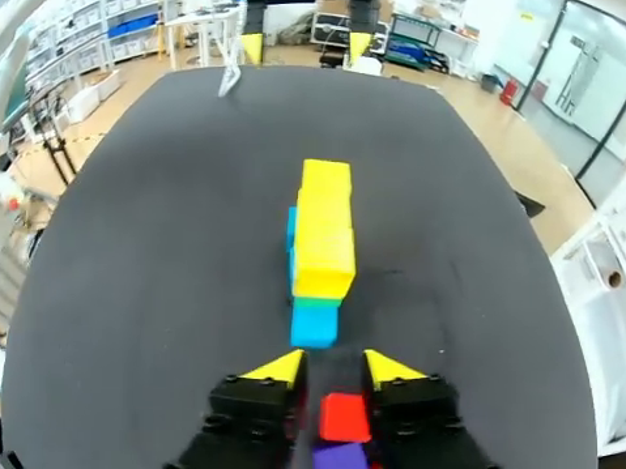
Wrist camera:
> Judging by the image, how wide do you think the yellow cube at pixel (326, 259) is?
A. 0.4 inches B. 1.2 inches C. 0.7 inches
B
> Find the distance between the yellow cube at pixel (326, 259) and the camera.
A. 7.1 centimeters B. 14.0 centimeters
B
